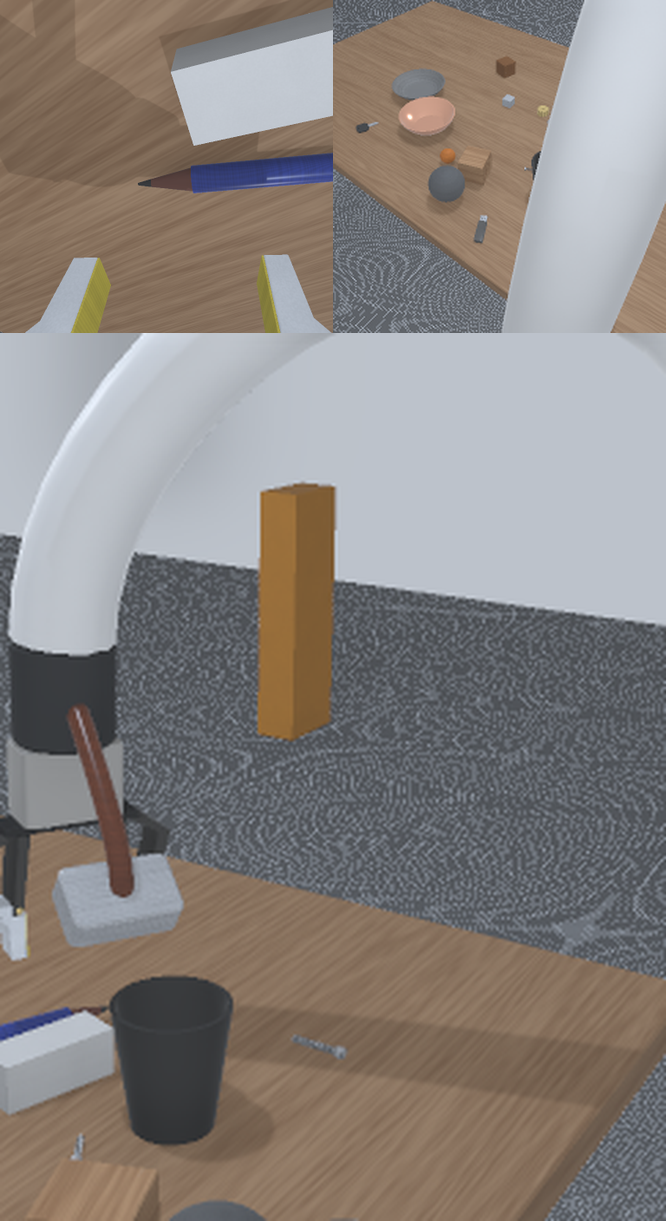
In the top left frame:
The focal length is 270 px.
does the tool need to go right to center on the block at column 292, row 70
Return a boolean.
true
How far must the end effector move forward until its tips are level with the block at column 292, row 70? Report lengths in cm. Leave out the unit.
2.9
